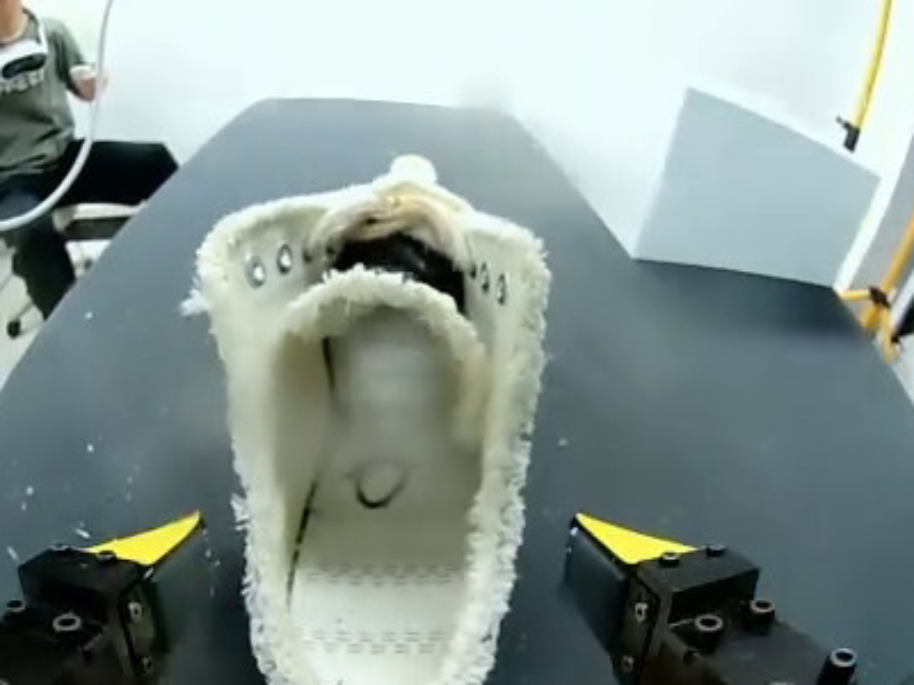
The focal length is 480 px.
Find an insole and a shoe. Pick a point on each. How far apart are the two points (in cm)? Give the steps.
Insole: pixel (378, 590), depth ≈ 14.4 cm
Shoe: pixel (369, 441), depth ≈ 19.2 cm
Offset across the image ≈ 4.2 cm
Depth offset = 19.2 - 14.4 = 4.8 cm
Straight-line distance = √(offset across the image² + depth offset²) = √(4.2² + 4.8²) = 6.4 cm
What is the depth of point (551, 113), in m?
0.465
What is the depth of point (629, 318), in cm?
27.8
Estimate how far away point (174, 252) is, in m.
0.302
